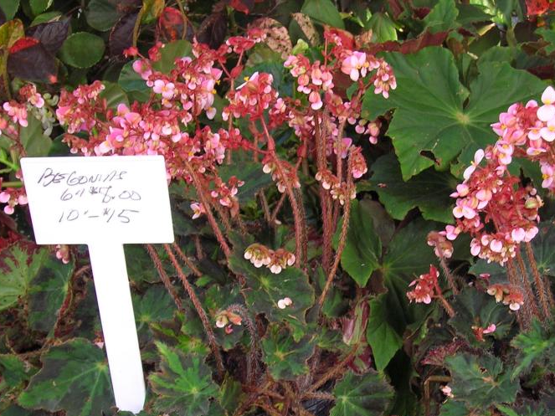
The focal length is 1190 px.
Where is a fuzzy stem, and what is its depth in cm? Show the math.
Pixel: (199, 311)
Edge pixels: (167, 244), (224, 372)
Span in the image = sqrt((224 - 167)**2 + (372 - 244)**2) = 140 px
Actual span ~ 14.3 cm
Depth = focal length * actual span / span in the image = 1190 * 14.3 / 140 = 121.5 cm
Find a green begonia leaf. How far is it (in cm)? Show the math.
Pixel: (445, 107)
Edge pixels: (372, 115), (541, 82)
Span in the image = sqrt((541 - 372)**2 + (115 - 82)**2) = 172 px
Actual span ~ 19.8 cm
Depth = focal length * actual span / span in the image = 1190 * 19.8 / 172 = 137.0 cm
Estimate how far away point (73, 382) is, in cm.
123.3
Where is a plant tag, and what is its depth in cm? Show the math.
Pixel: (104, 228)
Edge pixels: (86, 158), (139, 409)
Span in the image = sqrt((139 - 86)**2 + (409 - 158)**2) = 257 px
Actual span ~ 24.6 cm
Depth = focal length * actual span / span in the image = 1190 * 24.6 / 257 = 113.9 cm
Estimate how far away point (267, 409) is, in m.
1.233
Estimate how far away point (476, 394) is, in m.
1.201
